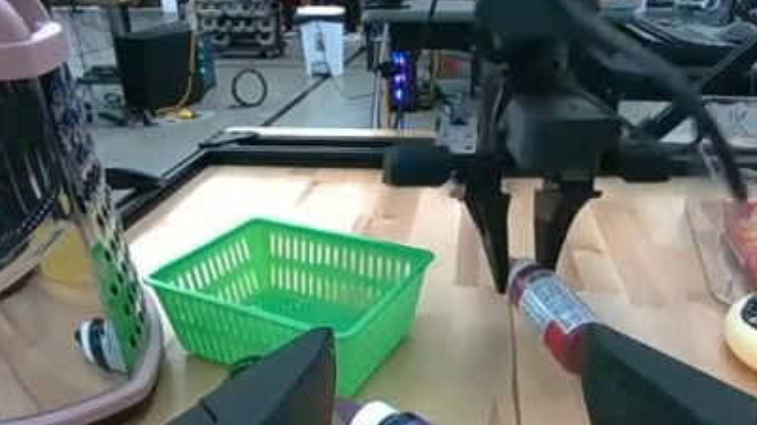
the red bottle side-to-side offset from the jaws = 79 millimetres right
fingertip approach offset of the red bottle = 234 millimetres
